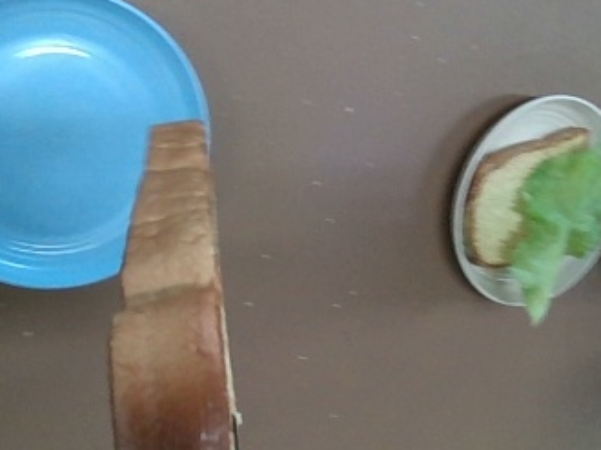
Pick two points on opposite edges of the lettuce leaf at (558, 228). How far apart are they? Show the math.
True size ≈ 16.0 cm
Edges: (536, 323), (577, 151)
Apparent size = √((577 − 536)² + (323 − 151)²) = 177 px
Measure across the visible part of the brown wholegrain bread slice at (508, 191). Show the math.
True size ≈ 12.7 cm
Edges: (468, 251), (546, 135)
Apparent size = √((546 − 468)² + (251 − 135)²) = 140 px
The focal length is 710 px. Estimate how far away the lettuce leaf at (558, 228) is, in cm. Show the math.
Depth = focal length × true size / apparent size = 710 × 16.0 / 177 = 64.2 cm
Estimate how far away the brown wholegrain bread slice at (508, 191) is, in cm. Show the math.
Depth = focal length × true size / apparent size = 710 × 12.7 / 140 = 64.4 cm
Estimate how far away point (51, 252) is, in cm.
48.3
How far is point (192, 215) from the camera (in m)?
0.146
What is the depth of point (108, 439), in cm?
55.0
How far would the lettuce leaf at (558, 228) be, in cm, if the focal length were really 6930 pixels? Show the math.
Depth = focal length × true size / apparent size = 6930 × 16.0 / 177 = 626.4 cm
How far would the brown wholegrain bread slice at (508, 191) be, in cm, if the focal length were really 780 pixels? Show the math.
Depth = focal length × true size / apparent size = 780 × 12.7 / 140 = 70.8 cm
